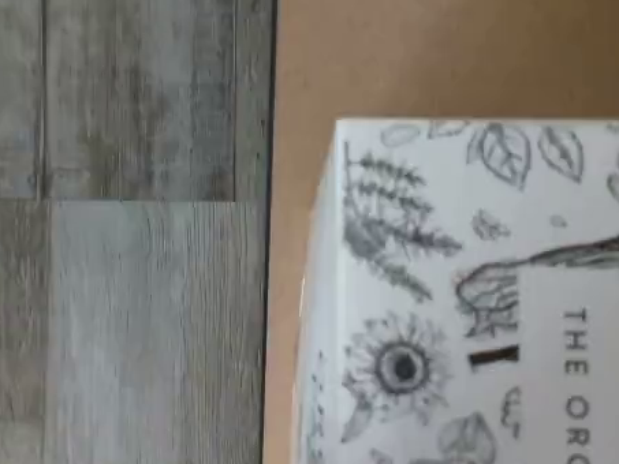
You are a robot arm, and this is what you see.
<question>Point [566, 388] and point [29, 281]: which one is nearer to the camera?</question>
<answer>point [566, 388]</answer>
<question>Between point [452, 381] and point [309, 71], how much farther out is the latter, in millimetres?</question>
<answer>189 mm</answer>
<question>Range to point [170, 434], in millimetres?</question>
<answer>363 mm</answer>
